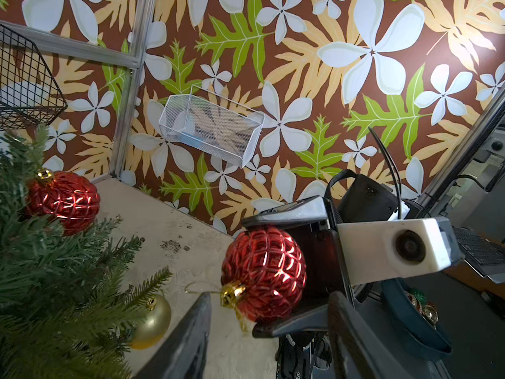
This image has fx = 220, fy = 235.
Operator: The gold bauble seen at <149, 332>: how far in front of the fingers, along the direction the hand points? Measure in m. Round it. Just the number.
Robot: 0.09
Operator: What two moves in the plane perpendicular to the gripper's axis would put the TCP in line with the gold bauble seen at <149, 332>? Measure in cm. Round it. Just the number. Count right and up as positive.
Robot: [-14, -18]
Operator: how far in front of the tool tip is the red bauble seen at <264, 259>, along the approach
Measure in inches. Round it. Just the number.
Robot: 1
